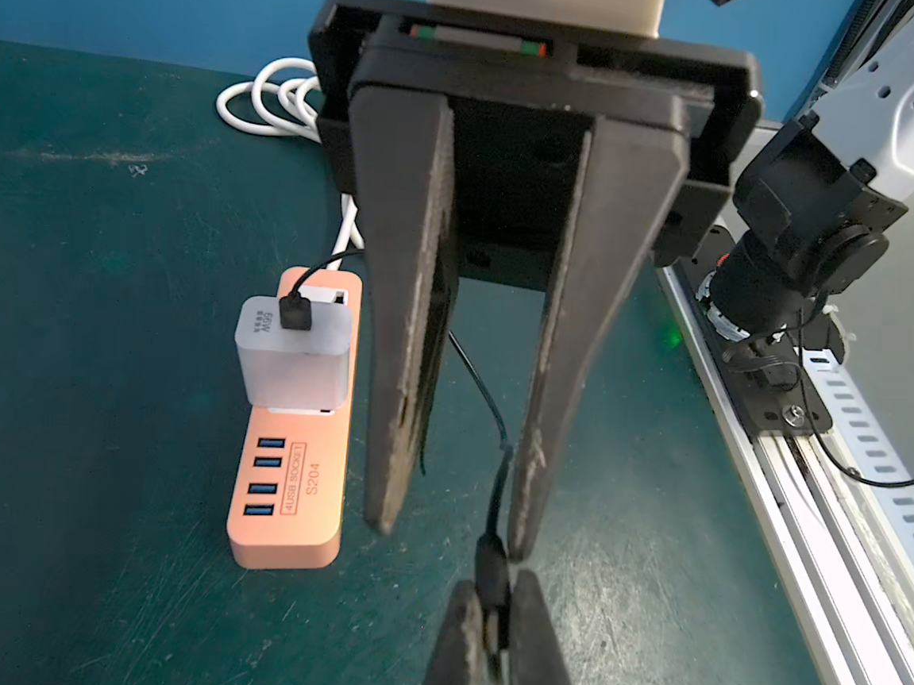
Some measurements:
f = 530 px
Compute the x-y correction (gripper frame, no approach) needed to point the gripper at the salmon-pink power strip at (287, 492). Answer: 9.6 centimeters to the left; 10.7 centimeters down
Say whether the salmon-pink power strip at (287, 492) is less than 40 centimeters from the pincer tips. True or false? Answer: true
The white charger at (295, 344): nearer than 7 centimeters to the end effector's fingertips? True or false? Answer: false
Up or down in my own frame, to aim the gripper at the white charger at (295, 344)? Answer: down
